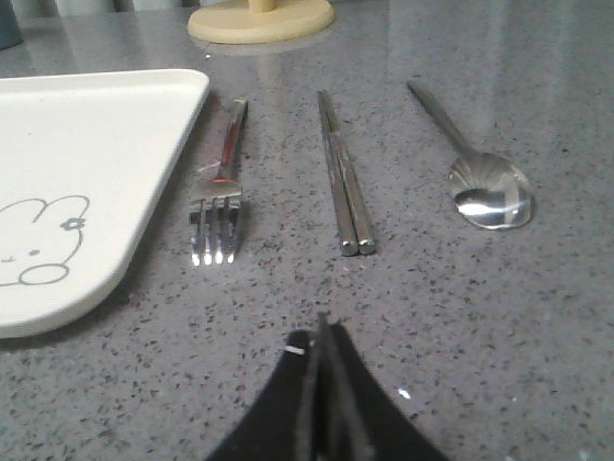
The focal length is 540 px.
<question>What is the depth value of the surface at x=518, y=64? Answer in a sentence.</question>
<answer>That's 39.9 centimeters.</answer>
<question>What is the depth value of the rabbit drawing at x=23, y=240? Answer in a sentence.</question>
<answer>That's 25.1 centimeters.</answer>
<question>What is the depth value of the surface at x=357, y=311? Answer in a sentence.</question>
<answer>That's 20.0 centimeters.</answer>
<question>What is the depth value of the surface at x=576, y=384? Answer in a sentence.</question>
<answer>That's 16.7 centimeters.</answer>
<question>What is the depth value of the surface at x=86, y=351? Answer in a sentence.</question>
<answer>That's 19.4 centimeters.</answer>
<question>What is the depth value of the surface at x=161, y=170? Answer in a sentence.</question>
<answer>That's 27.2 centimeters.</answer>
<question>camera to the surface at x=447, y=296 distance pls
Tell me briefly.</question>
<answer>Roughly 20.2 centimeters.</answer>
